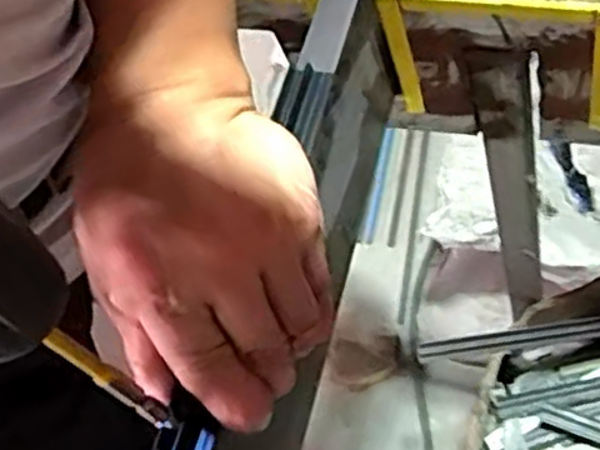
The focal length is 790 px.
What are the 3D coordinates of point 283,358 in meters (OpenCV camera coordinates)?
(-0.003, 0.051, 0.321)

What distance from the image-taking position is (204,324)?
1.002 feet

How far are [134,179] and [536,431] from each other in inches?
24.62

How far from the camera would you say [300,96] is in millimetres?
381

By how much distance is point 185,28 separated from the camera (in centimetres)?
33.8

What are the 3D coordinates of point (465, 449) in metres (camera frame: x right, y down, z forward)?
(0.238, 0.314, 1.118)

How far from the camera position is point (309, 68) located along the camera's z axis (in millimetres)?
376

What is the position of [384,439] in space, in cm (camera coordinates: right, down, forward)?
(13.6, 32.0, 122.5)

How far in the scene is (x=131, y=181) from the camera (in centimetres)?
30.6

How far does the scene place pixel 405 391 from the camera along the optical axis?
1.230 m

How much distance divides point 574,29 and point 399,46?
0.100 metres

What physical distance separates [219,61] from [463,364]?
3.017 ft

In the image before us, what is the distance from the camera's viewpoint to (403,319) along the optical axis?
125.6 centimetres

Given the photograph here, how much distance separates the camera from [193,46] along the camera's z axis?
0.338 meters

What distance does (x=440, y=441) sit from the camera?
45.63 inches

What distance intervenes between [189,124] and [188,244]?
0.059 m
